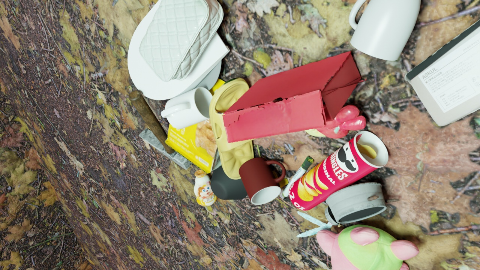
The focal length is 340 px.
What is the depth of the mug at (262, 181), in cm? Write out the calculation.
Opposite edges: (260, 157), (260, 204)
True size across the line of sight ≈ 10.8 cm
Size in the image = 204 - 157 = 47 px
Depth = focal length · true size / size in the image = 340 · 10.8 / 47 = 78.1 cm
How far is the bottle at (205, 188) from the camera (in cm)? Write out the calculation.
Opposite edges: (196, 171), (209, 206)
True size across the line of sight ≈ 10.9 cm
Size in the image = √((209 - 196)² + (206 - 171)²) = 37 px
Depth = focal length · true size / size in the image = 340 · 10.9 / 37 = 100.2 cm
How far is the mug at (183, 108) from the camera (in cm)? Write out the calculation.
Opposite edges: (162, 117), (212, 95)
True size across the line of sight ≈ 12.2 cm
Size in the image = √((212 - 162)² + (117 - 95)²) = 55 px
Depth = focal length · true size / size in the image = 340 · 12.2 / 55 = 75.4 cm
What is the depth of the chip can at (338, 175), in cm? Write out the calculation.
Opposite edges: (288, 197), (382, 142)
True size across the line of sight ≈ 21.0 cm
Size in the image = √((382 - 288)² + (197 - 142)²) = 109 px
Depth = focal length · true size / size in the image = 340 · 21.0 / 109 = 65.5 cm
